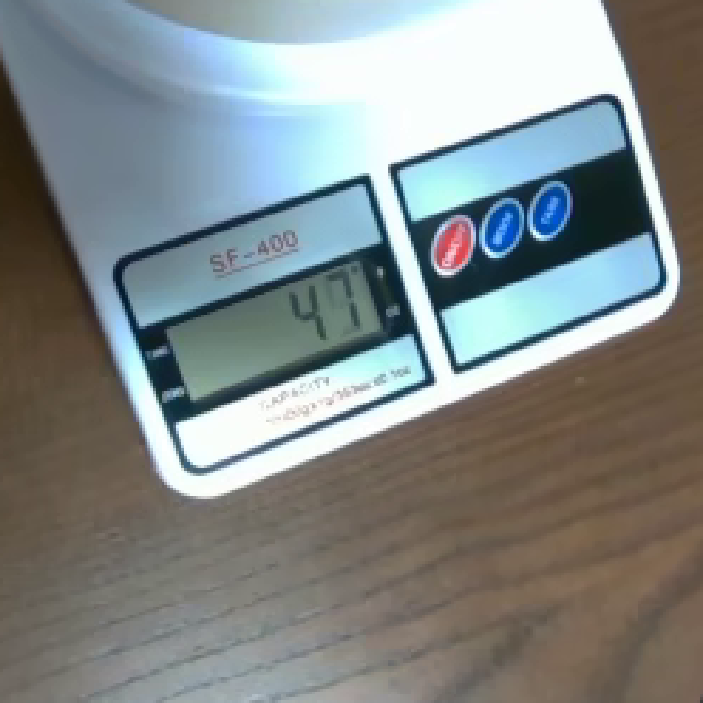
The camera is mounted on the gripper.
Would a ruler show the display as wider than 4 centimetres?
nope
How far back from the lens is the display (centimeters)? A rough figure will do. Spell it out.
twenty-three centimetres
What's the 3D distance the white scale seen at column 367, row 208 to the display seen at column 304, row 318 (centimeters)? A rough figure will do. Spell it out.
three centimetres
Need to know how long the display is before moving on. (Unit: centimeters) A rough figure will do. Spell it out.
five centimetres
How far does the camera sit from the white scale (centimeters)? A rough figure will do. Spell it out.
twenty-three centimetres
